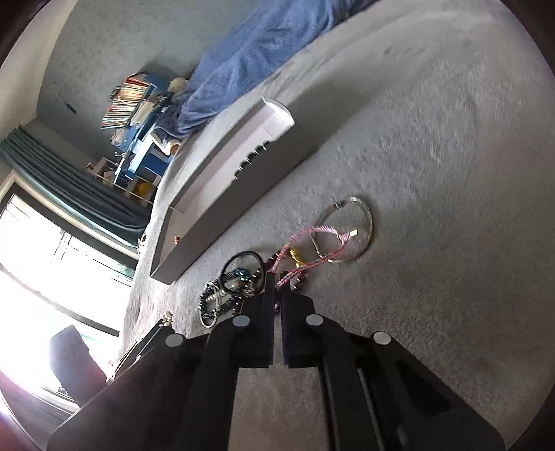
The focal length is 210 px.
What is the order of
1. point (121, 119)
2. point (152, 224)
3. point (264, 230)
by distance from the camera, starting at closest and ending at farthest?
point (264, 230) < point (152, 224) < point (121, 119)

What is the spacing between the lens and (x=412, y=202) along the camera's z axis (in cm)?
10.5

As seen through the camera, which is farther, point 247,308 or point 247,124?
point 247,124

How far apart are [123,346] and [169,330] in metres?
0.402

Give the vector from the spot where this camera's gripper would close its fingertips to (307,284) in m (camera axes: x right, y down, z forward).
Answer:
(0.020, 0.000, 0.004)

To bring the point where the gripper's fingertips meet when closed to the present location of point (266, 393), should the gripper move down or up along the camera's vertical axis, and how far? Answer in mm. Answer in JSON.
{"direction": "down", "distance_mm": 70}

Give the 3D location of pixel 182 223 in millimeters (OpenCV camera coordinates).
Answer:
(-183, -9, 397)

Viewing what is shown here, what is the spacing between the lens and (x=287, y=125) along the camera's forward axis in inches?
10.50

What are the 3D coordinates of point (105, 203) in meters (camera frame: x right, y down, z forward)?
(-1.655, -0.237, 1.592)

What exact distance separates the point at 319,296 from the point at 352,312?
0.082 ft

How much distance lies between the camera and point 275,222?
190mm

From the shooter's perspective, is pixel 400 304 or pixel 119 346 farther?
pixel 119 346

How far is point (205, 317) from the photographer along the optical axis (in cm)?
19.1

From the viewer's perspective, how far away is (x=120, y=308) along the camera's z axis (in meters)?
1.584

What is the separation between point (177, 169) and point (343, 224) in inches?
31.62

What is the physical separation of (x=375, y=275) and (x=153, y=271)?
1.027ft

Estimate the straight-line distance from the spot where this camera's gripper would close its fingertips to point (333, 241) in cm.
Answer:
4.7

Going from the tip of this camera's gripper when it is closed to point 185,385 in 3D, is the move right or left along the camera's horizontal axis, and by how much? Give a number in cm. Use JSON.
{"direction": "left", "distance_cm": 2.7}

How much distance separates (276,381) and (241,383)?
0.112ft

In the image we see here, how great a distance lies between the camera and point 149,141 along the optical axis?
4.327 feet

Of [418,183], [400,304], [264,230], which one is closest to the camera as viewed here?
[400,304]

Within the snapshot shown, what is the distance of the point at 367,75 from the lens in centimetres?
20.3

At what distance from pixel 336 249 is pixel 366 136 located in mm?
103

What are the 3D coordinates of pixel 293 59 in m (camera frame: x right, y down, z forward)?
(0.062, -0.547, 0.534)

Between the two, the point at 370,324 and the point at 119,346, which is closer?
the point at 370,324

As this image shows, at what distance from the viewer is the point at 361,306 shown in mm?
101

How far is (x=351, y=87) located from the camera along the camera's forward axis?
21.3cm
